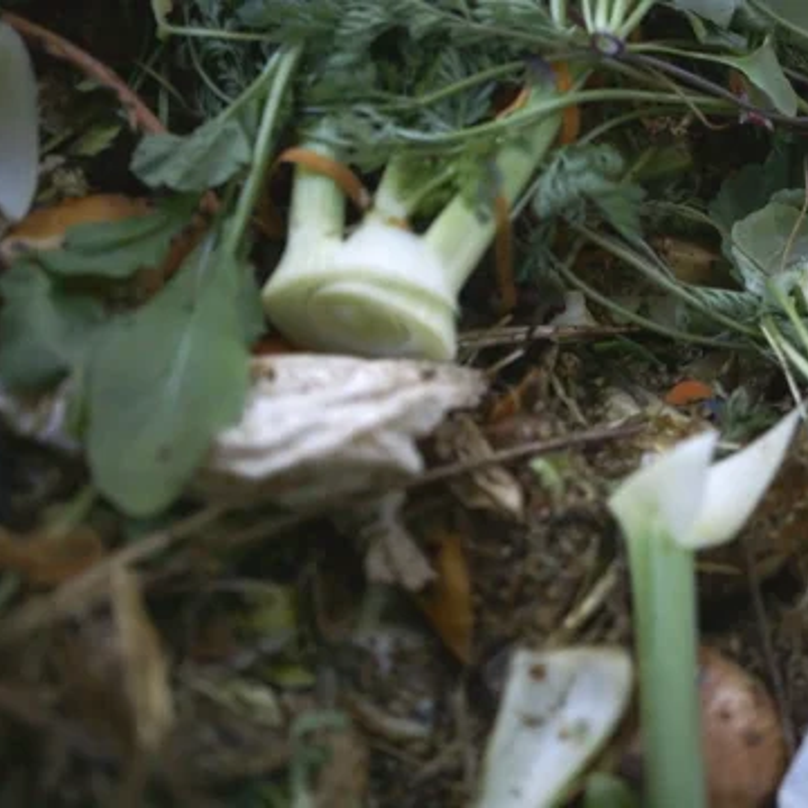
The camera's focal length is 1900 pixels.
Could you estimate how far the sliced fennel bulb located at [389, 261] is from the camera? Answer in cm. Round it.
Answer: 50
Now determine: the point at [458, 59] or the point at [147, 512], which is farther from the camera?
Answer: point at [458, 59]
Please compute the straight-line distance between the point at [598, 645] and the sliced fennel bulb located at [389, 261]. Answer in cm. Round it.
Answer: 11
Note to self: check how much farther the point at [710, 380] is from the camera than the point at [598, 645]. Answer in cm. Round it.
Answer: 10
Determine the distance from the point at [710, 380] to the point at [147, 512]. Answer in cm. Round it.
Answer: 20
